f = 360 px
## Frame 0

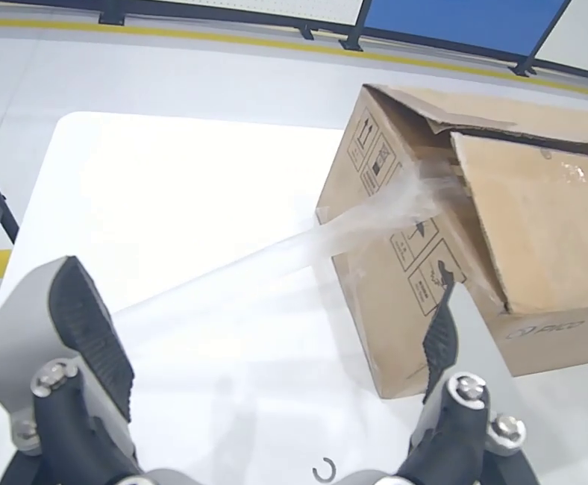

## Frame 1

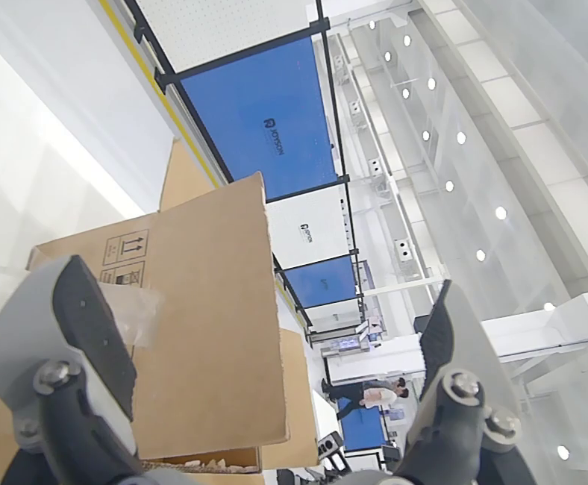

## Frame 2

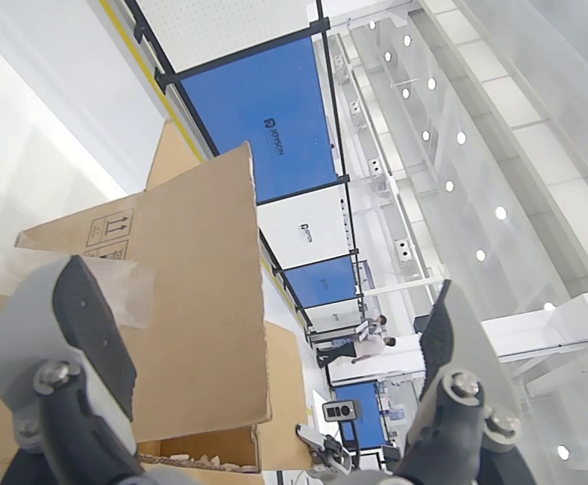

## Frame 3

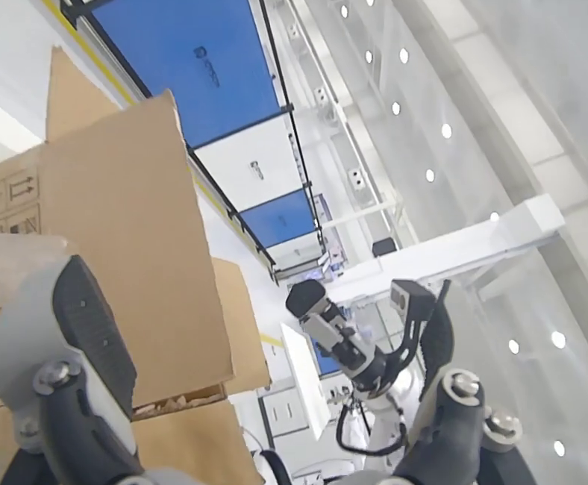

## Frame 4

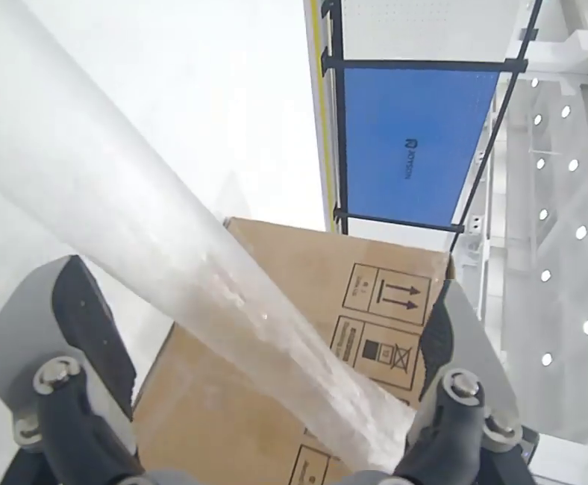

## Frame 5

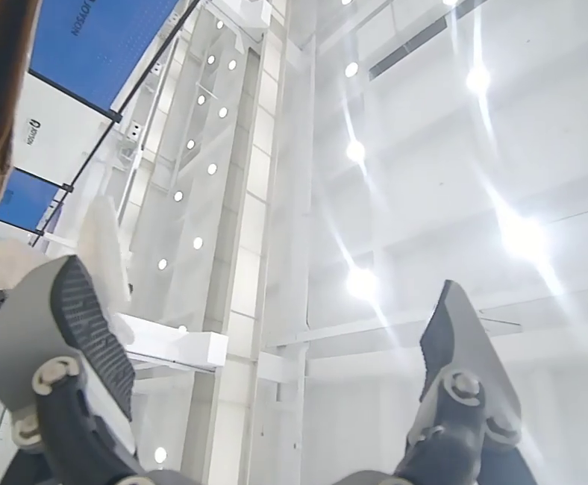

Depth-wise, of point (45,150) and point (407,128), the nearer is point (45,150).
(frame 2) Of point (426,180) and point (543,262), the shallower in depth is point (543,262).
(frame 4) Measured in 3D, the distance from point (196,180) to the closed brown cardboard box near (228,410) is 15 centimeters.
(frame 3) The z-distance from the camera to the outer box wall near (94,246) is 25 centimeters.
